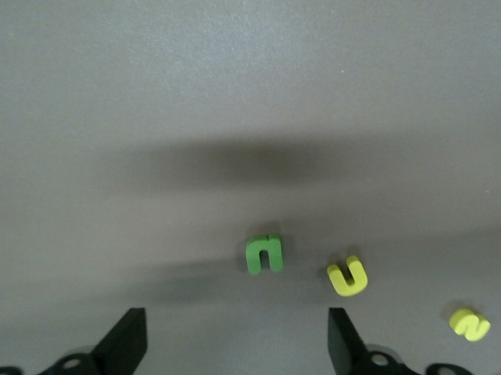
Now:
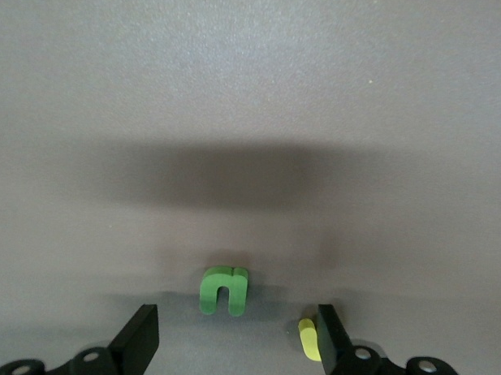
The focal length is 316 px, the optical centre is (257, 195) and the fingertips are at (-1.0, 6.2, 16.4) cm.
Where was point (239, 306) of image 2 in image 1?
[278, 263]
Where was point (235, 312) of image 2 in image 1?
[276, 269]
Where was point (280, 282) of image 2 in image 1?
[308, 240]
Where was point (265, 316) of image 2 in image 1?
[300, 268]
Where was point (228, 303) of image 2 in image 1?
[269, 262]
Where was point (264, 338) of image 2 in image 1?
[302, 286]
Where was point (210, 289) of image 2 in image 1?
[253, 253]
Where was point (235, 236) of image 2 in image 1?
[265, 210]
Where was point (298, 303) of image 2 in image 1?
[324, 253]
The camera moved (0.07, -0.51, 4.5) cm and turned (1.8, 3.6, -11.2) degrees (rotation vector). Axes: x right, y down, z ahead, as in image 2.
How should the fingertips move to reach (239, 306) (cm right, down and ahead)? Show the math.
Match in image 1: (278, 263)
Lens distortion: small
With the camera's turn undone = (278, 263) rotated by (-1.8, -3.6, 11.2) degrees = (244, 274)
Parallax in y = 274 - 306 = -32 px
Pixels from centre = 274 - 195 = 79 px
Depth = (focal length * move down - pixels from centre * move ahead) / parallax = (316 * (-0.51) - 79 * 4.5) / (-32) = (-161.16 - 355.5) / (-32) = -516.66 / (-32) = 16.1 cm
Right of the camera = (x - centre x) * depth / focal length = (239 - 257) * 16.1 / 316 = -0.9 cm
Down from the camera = (y - centre y) * depth / focal length = (306 - 195) * 16.1 / 316 = 5.7 cm
From the fingertips = (right, down, depth) - fingertips = (-0.9, 5.7, 16.1) - (-1.0, 6.2, 16.4) = (0.1, -0.5, -0.3) cm
Between the fingers? yes
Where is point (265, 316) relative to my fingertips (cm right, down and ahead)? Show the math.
Match in image 1: (300, 268)
Lens distortion: small
With the camera's turn undone = (300, 268) rotated by (-1.8, -3.6, 11.2) degrees = (264, 283)
Parallax in y = 283 - 316 = -33 px
Pixels from centre = 283 - 195 = 88 px
Depth = (focal length * move down - pixels from centre * move ahead) / parallax = (316 * (-0.51) - 88 * 4.5) / (-33) = (-161.16 - 396) / (-33) = -557.16 / (-33) = 16.9 cm
Right of the camera = (x - centre x) * depth / focal length = (265 - 257) * 16.9 / 316 = 0.4 cm
Down from the camera = (y - centre y) * depth / focal length = (316 - 195) * 16.9 / 316 = 6.5 cm
From the fingertips = (right, down, depth) - fingertips = (0.4, 6.5, 16.9) - (-1.0, 6.2, 16.4) = (1.4, 0.3, 0.5) cm
Between the fingers? yes
